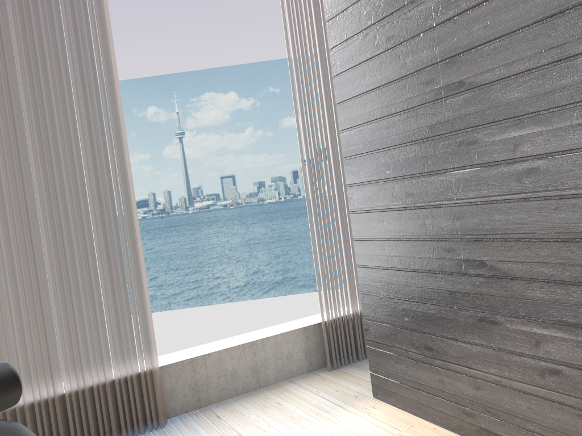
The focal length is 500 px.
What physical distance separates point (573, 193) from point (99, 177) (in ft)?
6.08

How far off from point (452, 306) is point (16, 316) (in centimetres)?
175

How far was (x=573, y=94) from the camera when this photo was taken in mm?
1385

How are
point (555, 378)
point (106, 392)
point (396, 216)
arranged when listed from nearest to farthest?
point (555, 378) < point (396, 216) < point (106, 392)

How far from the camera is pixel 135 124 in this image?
31462 mm

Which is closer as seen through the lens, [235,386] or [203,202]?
[235,386]

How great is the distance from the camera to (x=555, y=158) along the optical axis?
145cm

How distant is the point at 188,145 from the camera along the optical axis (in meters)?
31.5

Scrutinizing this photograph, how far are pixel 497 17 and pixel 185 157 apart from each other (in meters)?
31.0

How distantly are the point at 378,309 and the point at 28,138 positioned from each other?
168 cm

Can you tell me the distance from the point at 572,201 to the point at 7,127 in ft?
6.98

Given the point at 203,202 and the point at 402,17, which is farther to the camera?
the point at 203,202

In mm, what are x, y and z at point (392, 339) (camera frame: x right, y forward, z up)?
(444, 2205, -531)

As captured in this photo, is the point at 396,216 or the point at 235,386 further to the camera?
the point at 235,386

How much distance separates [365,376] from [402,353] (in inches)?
22.7

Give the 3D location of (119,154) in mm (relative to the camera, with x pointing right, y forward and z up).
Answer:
(-790, 2323, 295)

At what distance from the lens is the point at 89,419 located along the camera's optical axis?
7.23 ft

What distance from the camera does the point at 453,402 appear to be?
1939 mm

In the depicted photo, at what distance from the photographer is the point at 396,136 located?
2.01 m

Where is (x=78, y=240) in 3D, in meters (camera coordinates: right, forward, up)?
(-0.93, 2.21, -0.10)

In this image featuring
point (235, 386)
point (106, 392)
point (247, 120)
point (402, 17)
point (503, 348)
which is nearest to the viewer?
point (503, 348)

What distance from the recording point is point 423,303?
6.59ft

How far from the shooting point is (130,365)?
2328 millimetres
